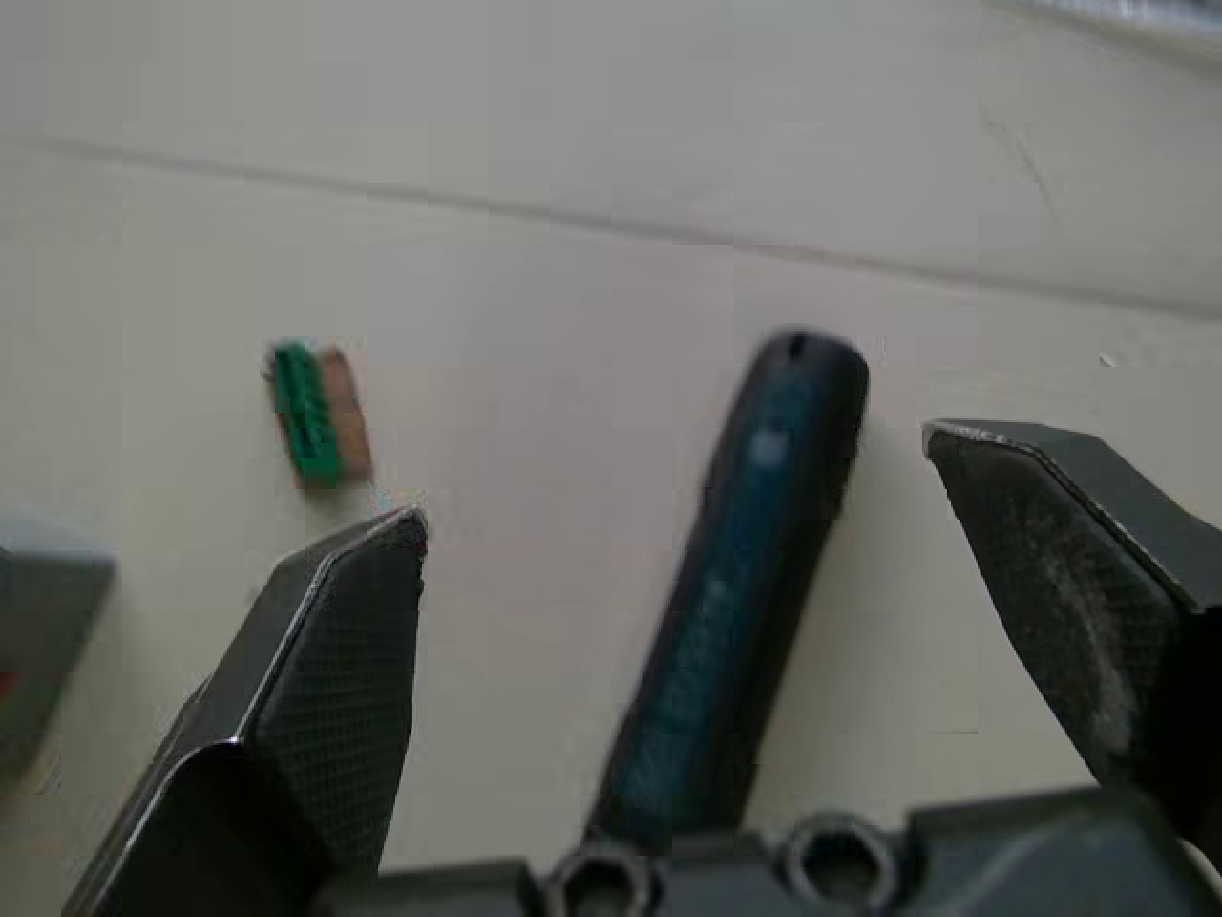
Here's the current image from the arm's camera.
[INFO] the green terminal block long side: 4 centimeters
